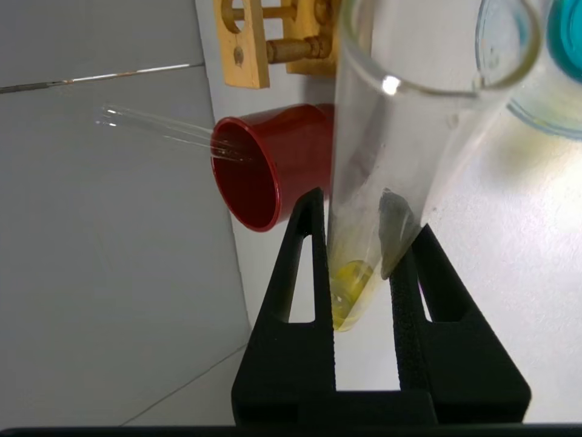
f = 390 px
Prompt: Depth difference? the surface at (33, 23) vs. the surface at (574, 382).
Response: 10.3 cm

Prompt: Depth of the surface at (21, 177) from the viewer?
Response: 36.1 cm

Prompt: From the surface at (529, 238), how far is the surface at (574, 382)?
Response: 9.7 cm

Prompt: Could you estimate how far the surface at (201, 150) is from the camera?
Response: 46.3 cm

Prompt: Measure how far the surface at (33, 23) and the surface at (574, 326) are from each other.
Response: 45.2 cm

